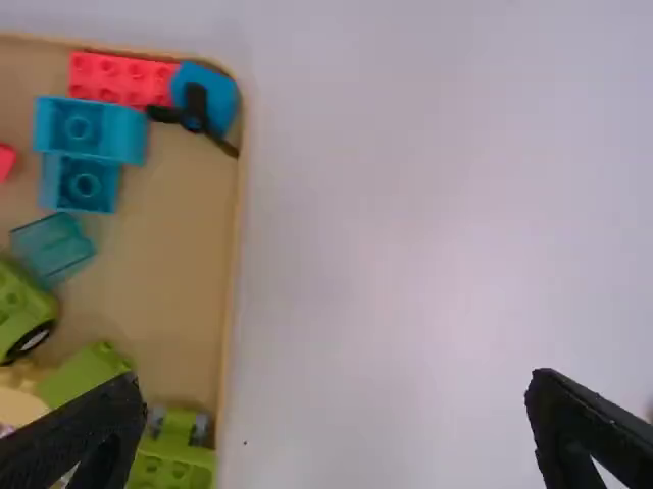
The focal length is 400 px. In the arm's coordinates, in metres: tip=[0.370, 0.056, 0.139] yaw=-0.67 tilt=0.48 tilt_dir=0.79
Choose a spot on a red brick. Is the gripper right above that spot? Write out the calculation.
Red brick: at (120, 79)
Where the gripper would land: (322, 306)
Error right in the image: about -0.119 m
Error up in the image: about 0.139 m
Image right, in the arm's axes = (cos(yaw), sin(yaw)) = (cos(-0.67), sin(-0.67)) = (0.784, -0.621)
Image up, in the arm's axes = (-sin(yaw), cos(yaw)) = (0.621, 0.784)
Move = error right * image right + error up * image up = -0.119 * (0.784, -0.621) + 0.139 * (0.621, 0.784) = (-0.007, 0.183) m
Target = tip + move = (0.370, 0.056) + (-0.007, 0.183) = (0.363, 0.239) m
Distance to move = sqrt((-0.007)^2 + 0.183^2) = 0.183 m
Lined up (within 0.02 m)? 0.183 >= 0.02, so no
